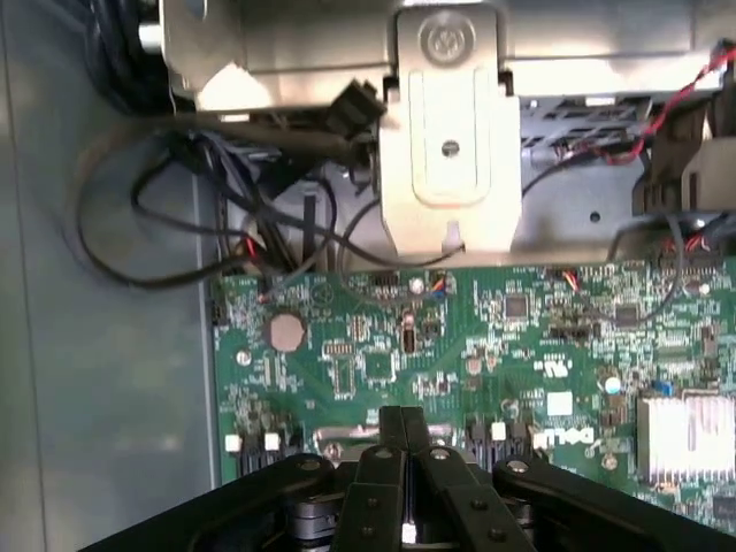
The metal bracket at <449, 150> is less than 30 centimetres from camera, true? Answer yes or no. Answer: Yes.
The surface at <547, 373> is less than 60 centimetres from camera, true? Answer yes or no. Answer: Yes.
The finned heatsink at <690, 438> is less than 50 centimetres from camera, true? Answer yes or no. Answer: Yes.
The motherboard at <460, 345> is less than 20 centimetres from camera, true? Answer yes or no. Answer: No.
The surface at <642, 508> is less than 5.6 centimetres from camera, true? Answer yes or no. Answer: No.
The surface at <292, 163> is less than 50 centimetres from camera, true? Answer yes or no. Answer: Yes.
